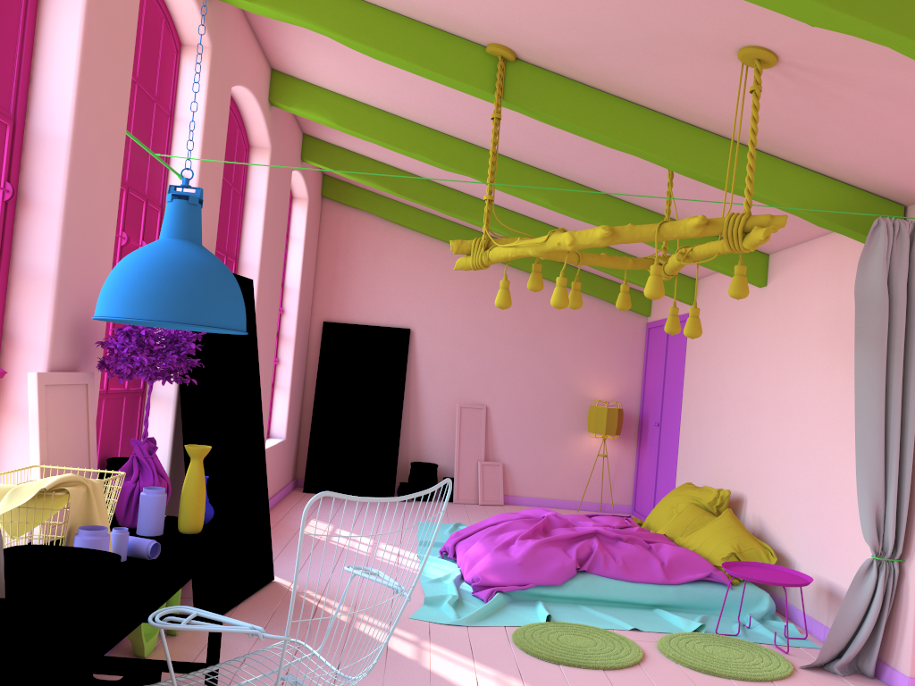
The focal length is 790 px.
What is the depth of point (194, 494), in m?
3.466
